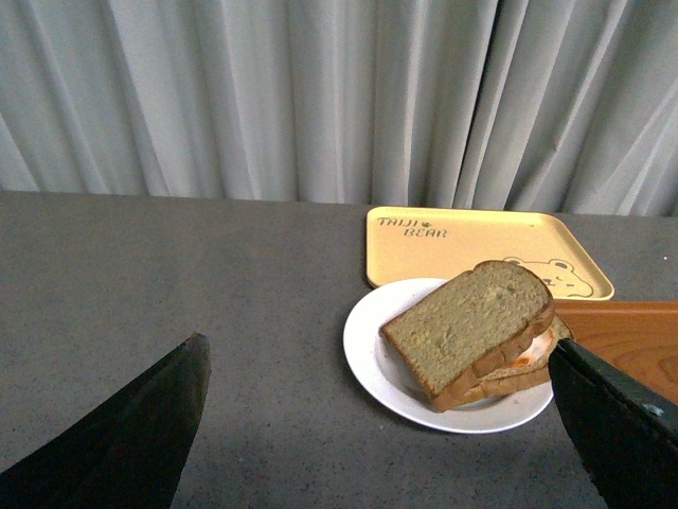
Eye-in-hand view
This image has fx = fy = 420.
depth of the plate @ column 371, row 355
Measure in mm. Approximately 405 millimetres.
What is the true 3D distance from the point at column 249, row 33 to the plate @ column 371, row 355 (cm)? My estimate is 50.9 centimetres.
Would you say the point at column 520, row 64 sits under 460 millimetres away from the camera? No.
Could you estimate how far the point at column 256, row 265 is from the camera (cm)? It's 57.9 centimetres away.
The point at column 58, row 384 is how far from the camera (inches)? I'd say 15.5 inches.
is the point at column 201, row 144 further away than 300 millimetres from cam Yes.
